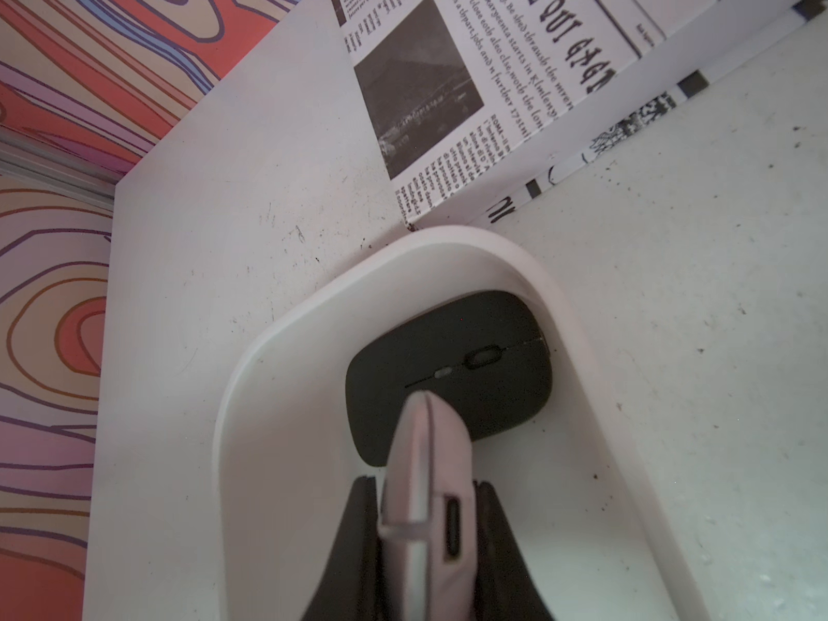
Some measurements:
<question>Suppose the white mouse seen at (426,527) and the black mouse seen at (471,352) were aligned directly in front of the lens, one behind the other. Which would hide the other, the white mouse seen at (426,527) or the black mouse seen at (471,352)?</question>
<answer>the white mouse</answer>
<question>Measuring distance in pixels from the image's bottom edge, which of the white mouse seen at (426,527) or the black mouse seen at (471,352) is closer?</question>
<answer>the white mouse</answer>
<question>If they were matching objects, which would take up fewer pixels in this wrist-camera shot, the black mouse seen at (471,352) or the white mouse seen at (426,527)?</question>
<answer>the black mouse</answer>
